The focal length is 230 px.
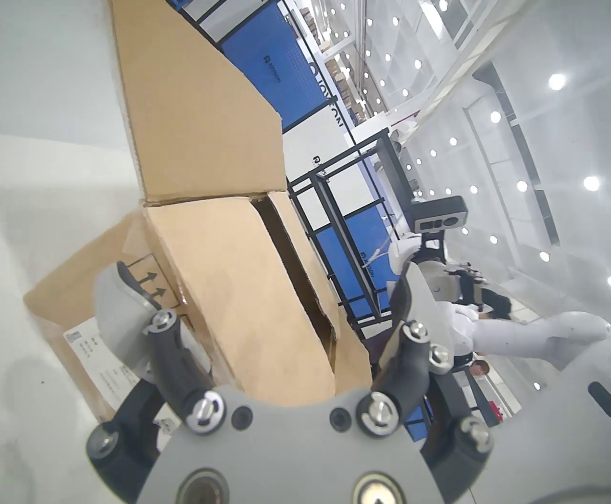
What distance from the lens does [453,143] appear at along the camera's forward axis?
18.078 feet

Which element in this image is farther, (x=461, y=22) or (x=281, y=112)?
(x=461, y=22)

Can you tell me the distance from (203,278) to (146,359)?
6.1 cm

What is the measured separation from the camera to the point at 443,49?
4186 mm

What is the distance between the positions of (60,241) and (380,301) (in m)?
1.417

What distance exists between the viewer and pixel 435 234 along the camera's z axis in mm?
362

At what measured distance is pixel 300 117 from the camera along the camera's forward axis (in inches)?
117.07

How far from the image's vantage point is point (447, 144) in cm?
568.2

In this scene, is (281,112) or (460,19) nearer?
(281,112)

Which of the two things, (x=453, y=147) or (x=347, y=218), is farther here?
(x=453, y=147)

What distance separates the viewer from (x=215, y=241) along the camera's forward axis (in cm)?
15.6

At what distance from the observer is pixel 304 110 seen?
2936 mm

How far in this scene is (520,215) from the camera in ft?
15.669

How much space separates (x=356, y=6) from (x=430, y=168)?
158.25 inches

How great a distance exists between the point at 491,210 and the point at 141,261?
22.253 feet

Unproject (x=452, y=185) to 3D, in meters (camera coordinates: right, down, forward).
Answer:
(3.693, -1.664, 5.869)

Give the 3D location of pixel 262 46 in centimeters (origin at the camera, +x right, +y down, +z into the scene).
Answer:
(-53.2, -259.3, 279.0)

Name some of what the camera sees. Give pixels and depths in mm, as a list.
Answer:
- white label (91, 354): 147 mm
- box (228, 268): 158 mm
